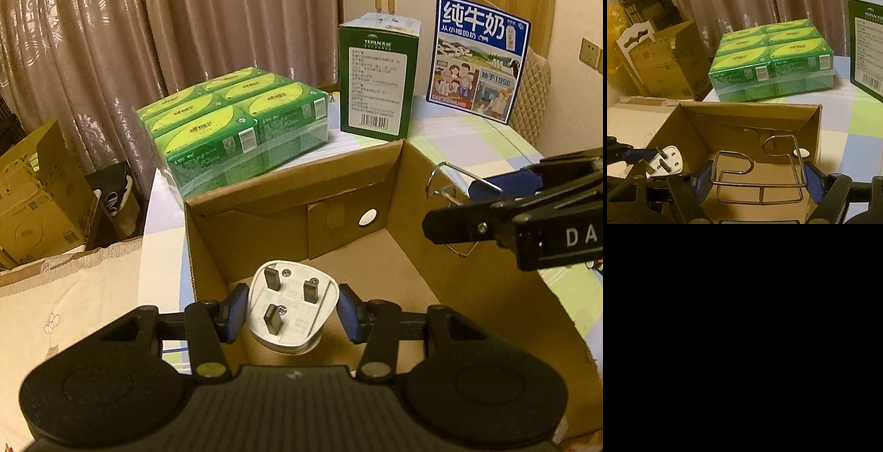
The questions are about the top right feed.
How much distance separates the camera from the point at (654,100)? roughly 118.5 centimetres
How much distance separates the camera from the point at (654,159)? roughly 22.3 centimetres
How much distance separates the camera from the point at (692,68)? roughly 110.9 centimetres
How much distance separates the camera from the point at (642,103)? roughly 120.6 centimetres
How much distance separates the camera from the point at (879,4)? roughly 25.2 centimetres
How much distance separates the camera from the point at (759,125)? roughly 27.1 centimetres
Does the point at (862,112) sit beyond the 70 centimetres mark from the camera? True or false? false
